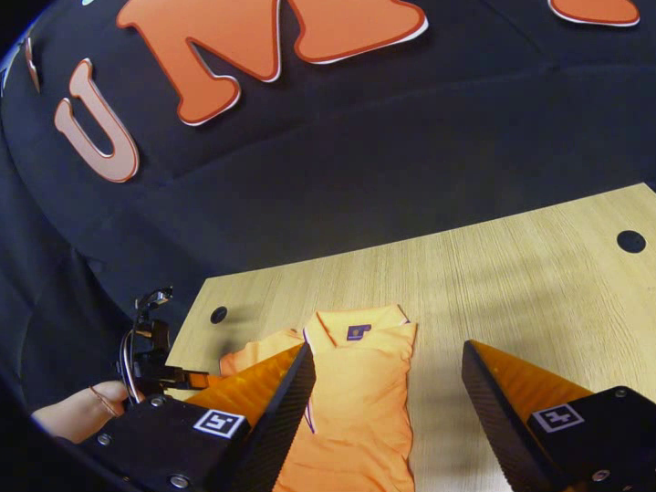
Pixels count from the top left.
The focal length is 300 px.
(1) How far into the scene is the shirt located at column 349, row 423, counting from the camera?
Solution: 0.304 m
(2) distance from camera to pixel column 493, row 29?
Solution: 0.191 m
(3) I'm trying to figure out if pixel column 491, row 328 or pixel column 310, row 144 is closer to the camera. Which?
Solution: pixel column 491, row 328
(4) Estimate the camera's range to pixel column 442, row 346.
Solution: 0.347 m
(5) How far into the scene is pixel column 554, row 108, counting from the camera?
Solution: 0.249 m
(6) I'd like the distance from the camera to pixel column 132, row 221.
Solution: 0.575 m
